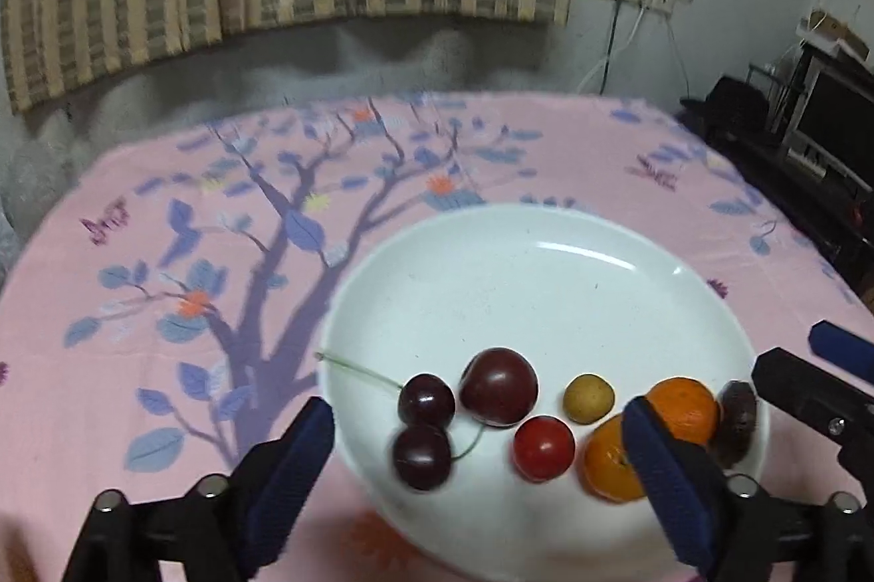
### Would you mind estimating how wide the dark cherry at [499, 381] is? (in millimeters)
37 millimeters.

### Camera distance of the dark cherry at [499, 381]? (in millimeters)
181 millimeters.

